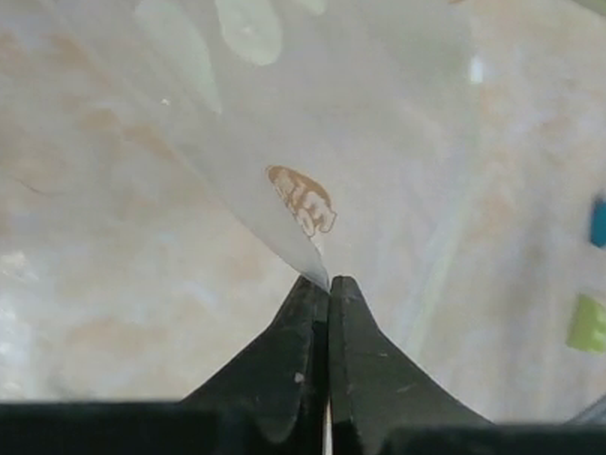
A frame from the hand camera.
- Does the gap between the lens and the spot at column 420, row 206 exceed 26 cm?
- Yes.
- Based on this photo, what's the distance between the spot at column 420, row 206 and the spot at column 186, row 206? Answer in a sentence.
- It's about 16.0 cm.
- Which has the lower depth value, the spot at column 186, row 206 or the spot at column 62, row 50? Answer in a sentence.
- The nearer one is the spot at column 62, row 50.
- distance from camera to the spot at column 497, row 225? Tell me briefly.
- Somewhere near 42.7 cm.
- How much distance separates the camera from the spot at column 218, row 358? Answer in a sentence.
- It's roughly 26.8 cm from the lens.
